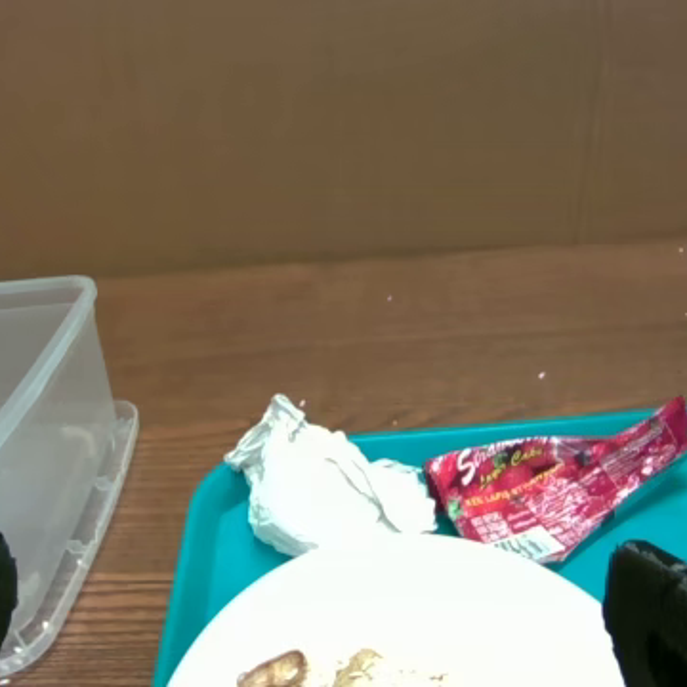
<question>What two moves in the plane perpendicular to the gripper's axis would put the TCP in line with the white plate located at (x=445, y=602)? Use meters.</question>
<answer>0.055 m to the right, then 0.135 m down</answer>
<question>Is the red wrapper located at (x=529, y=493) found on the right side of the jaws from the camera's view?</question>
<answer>yes</answer>
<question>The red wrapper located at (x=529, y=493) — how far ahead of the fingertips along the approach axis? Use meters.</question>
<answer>0.170 m</answer>
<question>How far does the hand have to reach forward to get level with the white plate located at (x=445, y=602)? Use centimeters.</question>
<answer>11.2 cm</answer>
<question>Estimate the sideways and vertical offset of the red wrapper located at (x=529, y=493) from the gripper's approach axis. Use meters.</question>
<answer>0.106 m to the right, then 0.126 m down</answer>
